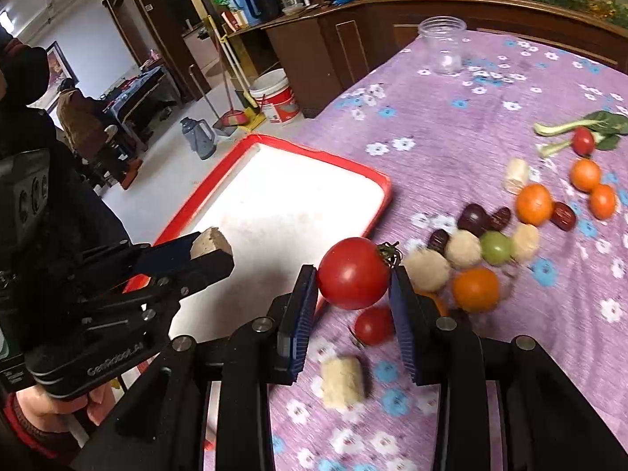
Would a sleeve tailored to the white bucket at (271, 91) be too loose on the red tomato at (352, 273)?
yes

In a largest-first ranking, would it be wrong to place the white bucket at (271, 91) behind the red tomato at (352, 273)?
yes

